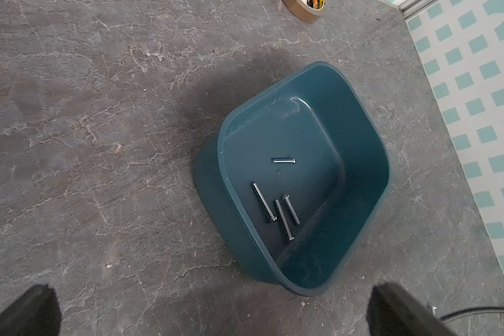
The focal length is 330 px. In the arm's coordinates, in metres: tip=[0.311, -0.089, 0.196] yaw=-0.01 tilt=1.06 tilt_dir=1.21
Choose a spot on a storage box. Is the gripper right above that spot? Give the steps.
Storage box: at (309, 119)
Spot straight below the gripper: (76, 305)
Gap right in the image ≈ 0.262 m
Gap up in the image ≈ 0.206 m
Image right, in the arm's axes = (cos(yaw), sin(yaw)) = (cos(-0.01), sin(-0.01)) = (1.000, -0.010)
Image up, in the arm's axes = (-sin(yaw), cos(yaw)) = (0.010, 1.000)
Move = gap right × image right + gap up × image up = 0.262 × (1.000, -0.010) + 0.206 × (0.010, 1.000) = (0.264, 0.203) m
Target = tip + move = (0.311, -0.089) + (0.264, 0.203) = (0.575, 0.114) m
Length of the move = √(0.264² + 0.203²) = 0.333 m
Lined up (within 0.02 m)? 0.333 ≥ 0.02, so no
